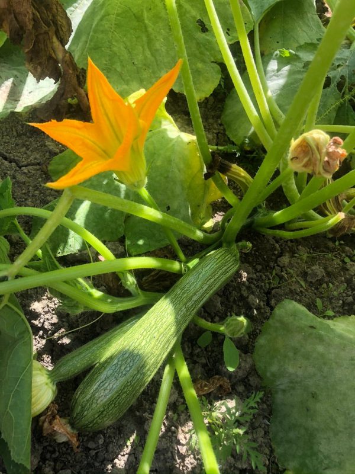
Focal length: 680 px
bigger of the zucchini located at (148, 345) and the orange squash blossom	The zucchini.
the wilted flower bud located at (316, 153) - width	48 mm.
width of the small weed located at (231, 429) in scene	76 mm.
